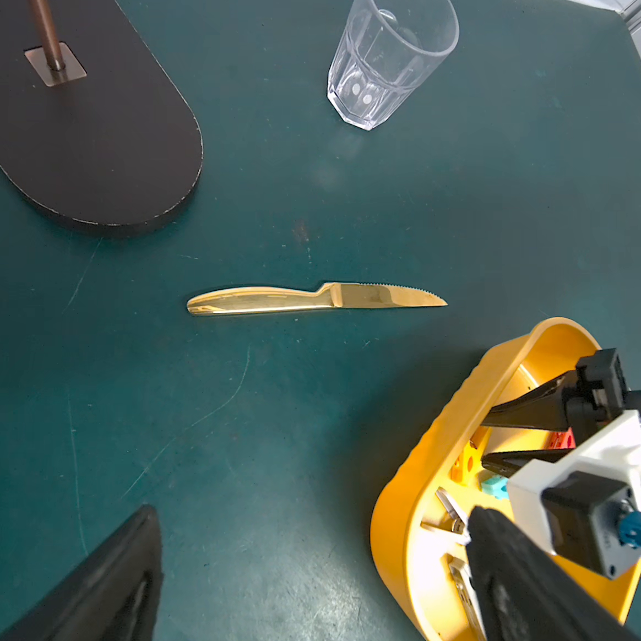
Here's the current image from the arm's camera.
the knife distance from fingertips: 19.8cm
